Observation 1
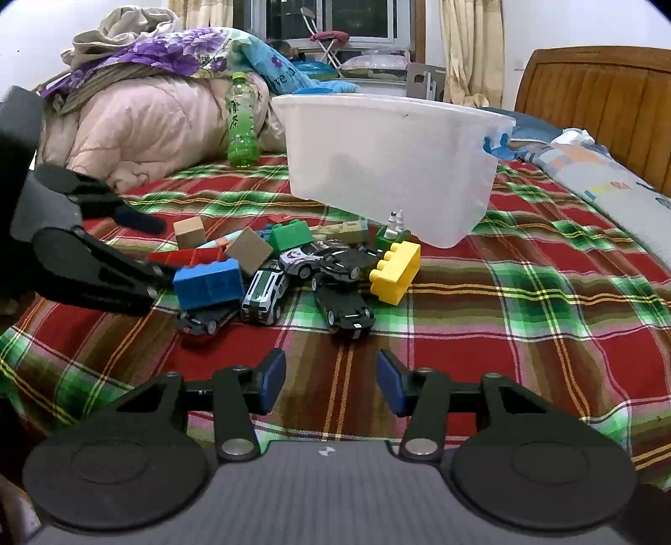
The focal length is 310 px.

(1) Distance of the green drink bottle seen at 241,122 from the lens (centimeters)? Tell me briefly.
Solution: 53.2 cm or so.
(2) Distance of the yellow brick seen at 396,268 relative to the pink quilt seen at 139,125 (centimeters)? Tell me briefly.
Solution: Best guess: 56.3 cm.
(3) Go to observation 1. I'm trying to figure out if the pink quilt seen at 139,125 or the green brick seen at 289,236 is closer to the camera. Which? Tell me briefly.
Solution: That would be the green brick.
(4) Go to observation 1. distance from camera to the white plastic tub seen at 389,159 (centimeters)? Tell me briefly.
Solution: 28.7 cm or so.
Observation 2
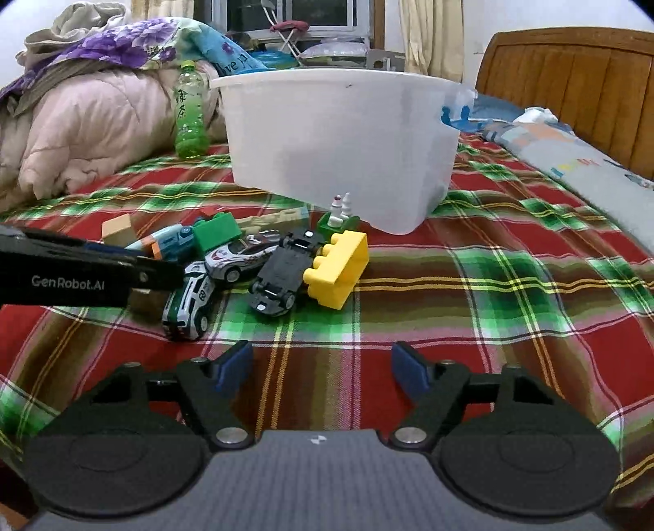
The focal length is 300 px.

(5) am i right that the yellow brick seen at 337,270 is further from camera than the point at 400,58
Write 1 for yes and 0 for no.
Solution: 0
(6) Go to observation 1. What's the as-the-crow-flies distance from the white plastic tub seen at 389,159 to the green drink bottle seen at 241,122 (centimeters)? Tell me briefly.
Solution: Around 38.6 cm.
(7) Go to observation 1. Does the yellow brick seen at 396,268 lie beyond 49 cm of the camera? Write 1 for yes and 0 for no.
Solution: 0
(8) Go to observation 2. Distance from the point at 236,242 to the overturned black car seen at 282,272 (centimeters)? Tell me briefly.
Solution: approx 4.1 cm
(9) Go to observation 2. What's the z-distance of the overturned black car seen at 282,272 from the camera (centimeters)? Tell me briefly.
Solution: Looks like 18.9 cm.
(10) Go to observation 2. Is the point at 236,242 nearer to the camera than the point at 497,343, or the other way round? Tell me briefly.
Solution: The point at 497,343, I think.
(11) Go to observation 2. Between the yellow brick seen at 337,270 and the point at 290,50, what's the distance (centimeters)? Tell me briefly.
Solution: roughly 260.5 cm
